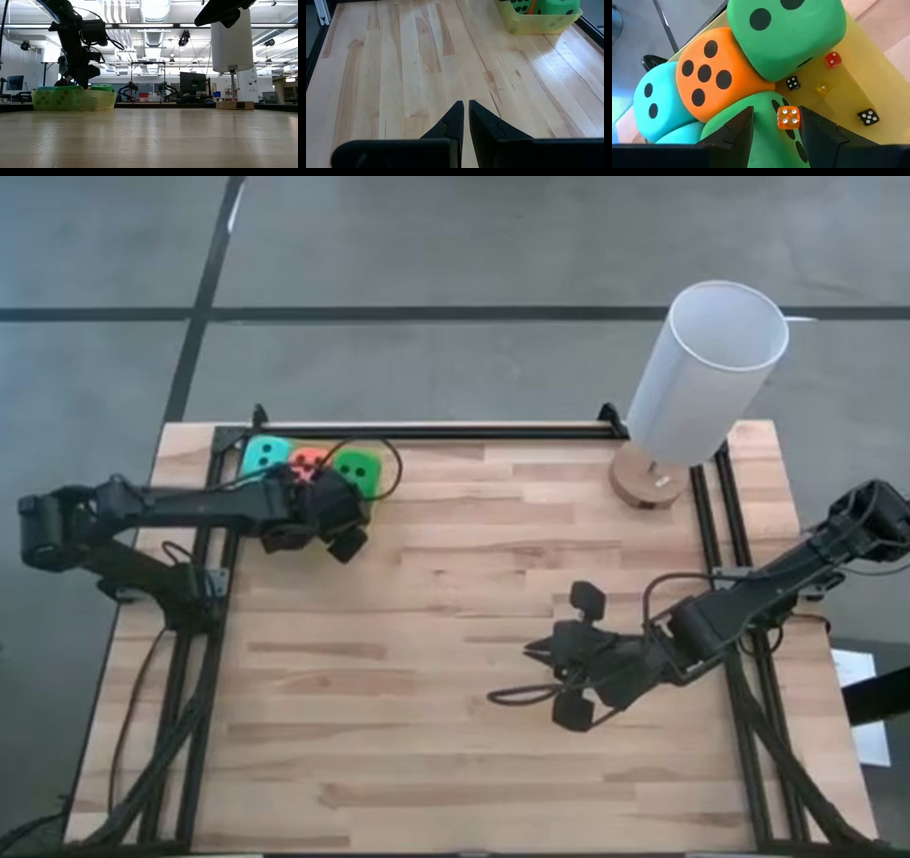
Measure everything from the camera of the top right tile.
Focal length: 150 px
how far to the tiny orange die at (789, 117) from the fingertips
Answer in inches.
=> 0.6 inches
